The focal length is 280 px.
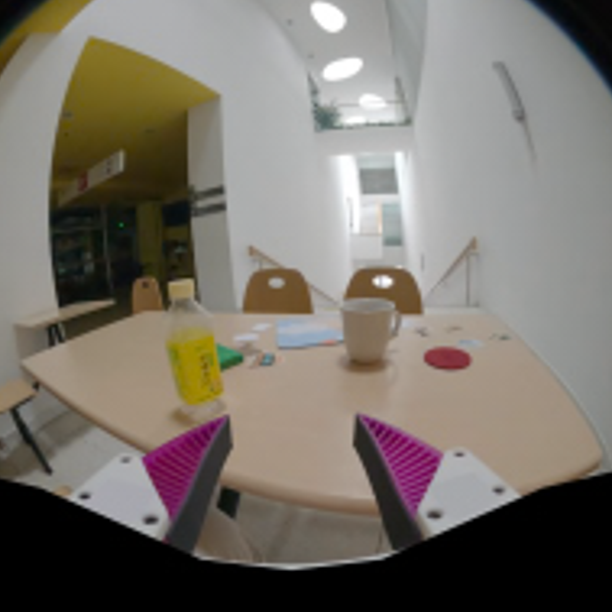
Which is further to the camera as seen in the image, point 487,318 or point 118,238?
point 118,238

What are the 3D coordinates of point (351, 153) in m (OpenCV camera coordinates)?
(1.370, -4.455, 7.390)

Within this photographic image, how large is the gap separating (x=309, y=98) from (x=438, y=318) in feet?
28.136

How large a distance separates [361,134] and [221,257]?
20.399 feet

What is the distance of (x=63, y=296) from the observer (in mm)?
5824

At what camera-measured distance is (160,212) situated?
7936 mm

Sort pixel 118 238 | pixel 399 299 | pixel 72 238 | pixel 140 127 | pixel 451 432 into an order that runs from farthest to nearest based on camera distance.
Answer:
1. pixel 118 238
2. pixel 72 238
3. pixel 140 127
4. pixel 399 299
5. pixel 451 432

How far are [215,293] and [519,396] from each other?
389.1 centimetres

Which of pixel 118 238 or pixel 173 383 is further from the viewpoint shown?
pixel 118 238

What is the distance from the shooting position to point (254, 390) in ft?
1.306

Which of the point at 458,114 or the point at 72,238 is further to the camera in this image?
the point at 72,238

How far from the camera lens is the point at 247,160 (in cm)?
382.9

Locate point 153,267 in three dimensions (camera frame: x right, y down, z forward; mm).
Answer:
(-5021, -1324, 8393)

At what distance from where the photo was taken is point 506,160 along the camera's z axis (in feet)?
6.146

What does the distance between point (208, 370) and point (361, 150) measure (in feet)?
28.010

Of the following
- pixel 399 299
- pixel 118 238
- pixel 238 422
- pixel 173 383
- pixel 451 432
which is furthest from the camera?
pixel 118 238

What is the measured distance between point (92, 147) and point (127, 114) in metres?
1.196

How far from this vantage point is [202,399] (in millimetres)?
320

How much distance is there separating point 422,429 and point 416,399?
6.6 cm

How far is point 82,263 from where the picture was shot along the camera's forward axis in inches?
256.82

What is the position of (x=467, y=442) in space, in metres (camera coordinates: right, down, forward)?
(0.175, 0.143, 0.239)

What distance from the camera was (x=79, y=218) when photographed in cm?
617.8

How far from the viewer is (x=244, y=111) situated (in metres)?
3.631
